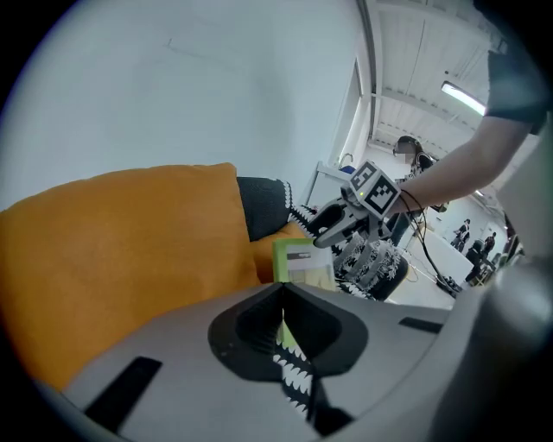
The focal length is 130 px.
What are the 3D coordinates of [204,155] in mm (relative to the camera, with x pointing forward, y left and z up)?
(276, 177, 158)

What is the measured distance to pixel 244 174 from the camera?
0.41 metres

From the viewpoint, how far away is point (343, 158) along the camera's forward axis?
3.772ft

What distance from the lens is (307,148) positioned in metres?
0.65

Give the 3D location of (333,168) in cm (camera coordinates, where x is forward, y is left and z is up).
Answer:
(82.2, -38.5, 35.4)

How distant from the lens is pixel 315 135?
0.66 m

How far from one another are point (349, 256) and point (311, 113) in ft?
2.24

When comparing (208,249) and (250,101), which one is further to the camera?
(250,101)

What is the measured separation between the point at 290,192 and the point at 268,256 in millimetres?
334

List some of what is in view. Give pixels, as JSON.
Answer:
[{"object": "book", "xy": [302, 262]}]

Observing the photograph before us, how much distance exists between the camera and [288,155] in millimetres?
551

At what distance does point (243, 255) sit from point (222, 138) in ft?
0.96

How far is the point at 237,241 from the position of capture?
8.68 inches

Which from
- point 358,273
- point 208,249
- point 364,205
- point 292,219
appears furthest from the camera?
point 292,219

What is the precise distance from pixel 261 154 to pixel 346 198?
0.32 m

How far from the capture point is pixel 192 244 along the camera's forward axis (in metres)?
0.16

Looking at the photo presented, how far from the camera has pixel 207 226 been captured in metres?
0.18

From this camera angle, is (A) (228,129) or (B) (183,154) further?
(A) (228,129)
